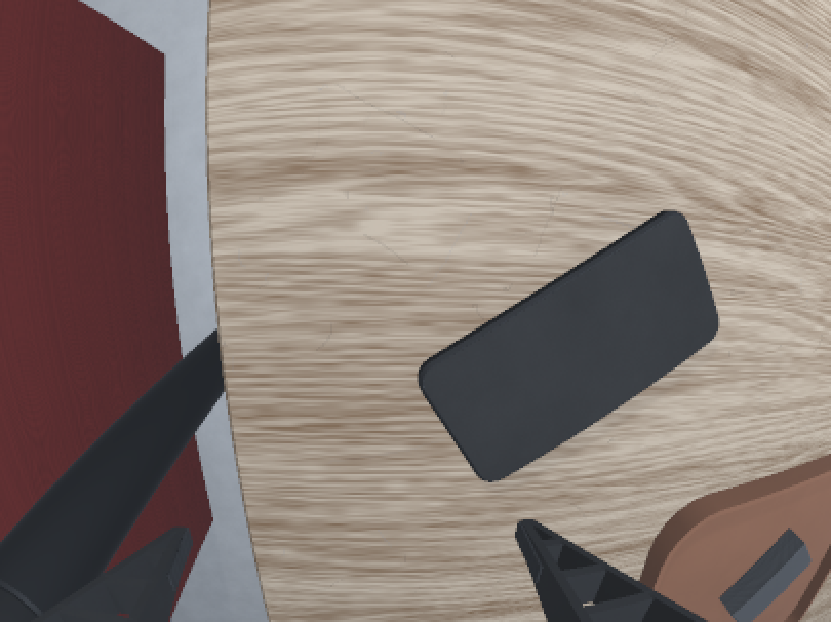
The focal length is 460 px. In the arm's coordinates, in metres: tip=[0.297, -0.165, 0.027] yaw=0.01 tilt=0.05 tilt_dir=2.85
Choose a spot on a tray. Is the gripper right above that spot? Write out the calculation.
Tray: pixel (745, 547)
Spot straight below the gripper: (359, 417)
Error right in the image ≈ 0.278 m
Error up in the image ≈ -0.114 m
Image right, in the arm's axes = (cos(yaw), sin(yaw)) = (cos(0.01), sin(0.01)) = (1.000, 0.010)
Image up, in the arm's axes = (-sin(yaw), cos(yaw)) = (-0.010, 1.000)
Move = error right × image right + error up × image up = 0.278 × (1.000, 0.010) + (-0.114) × (-0.010, 1.000) = (0.279, -0.111) m
Target = tip + move = (0.297, -0.165) + (0.279, -0.111) = (0.576, -0.276) m
Distance to move = √(0.279² + (-0.111)²) = 0.300 m
Lined up (within 0.02 m)? 0.300 ≥ 0.02, so no
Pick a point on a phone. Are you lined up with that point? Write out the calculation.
Phone: pixel (573, 347)
Spot straight below the gripper: (359, 417)
Error right in the image ≈ 0.090 m
Error up in the image ≈ 0.035 m
Image right, in the arm's axes = (cos(yaw), sin(yaw)) = (cos(0.01), sin(0.01)) = (1.000, 0.010)
Image up, in the arm's axes = (-sin(yaw), cos(yaw)) = (-0.010, 1.000)
Move = error right × image right + error up × image up = 0.090 × (1.000, 0.010) + 0.035 × (-0.010, 1.000) = (0.090, 0.036) m
Target = tip + move = (0.297, -0.165) + (0.090, 0.036) = (0.387, -0.129) m
Distance to move = √(0.090² + 0.036²) = 0.097 m
Lined up (within 0.02 m)? 0.097 ≥ 0.02, so no
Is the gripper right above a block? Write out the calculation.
Block: pixel (766, 577)
Spot straight below the gripper: (359, 417)
Error right in the image ≈ 0.303 m
Error up in the image ≈ -0.136 m
Image right, in the arm's axes = (cos(yaw), sin(yaw)) = (cos(0.01), sin(0.01)) = (1.000, 0.010)
Image up, in the arm's axes = (-sin(yaw), cos(yaw)) = (-0.010, 1.000)
Move = error right × image right + error up × image up = 0.303 × (1.000, 0.010) + (-0.136) × (-0.010, 1.000) = (0.304, -0.133) m
Target = tip + move = (0.297, -0.165) + (0.304, -0.133) = (0.601, -0.298) m
Distance to move = √(0.304² + (-0.133)²) = 0.332 m
Lined up (within 0.02 m)? 0.332 ≥ 0.02, so no
